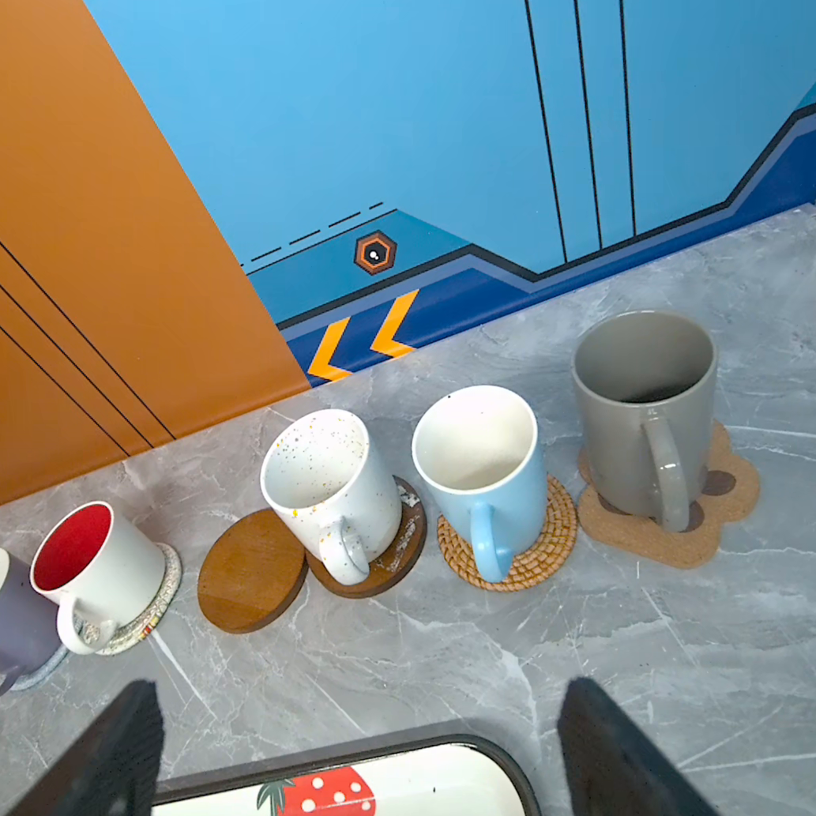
Relative to my fingertips, how far to the side is the rattan coaster @ <536, 564>? Round it. Spell it out. -> right: thirteen centimetres
Given the gripper's current pointing direction, how far ahead of the fingertips is the rattan coaster @ <536, 564>? Round it. Spell it out. -> twenty-three centimetres
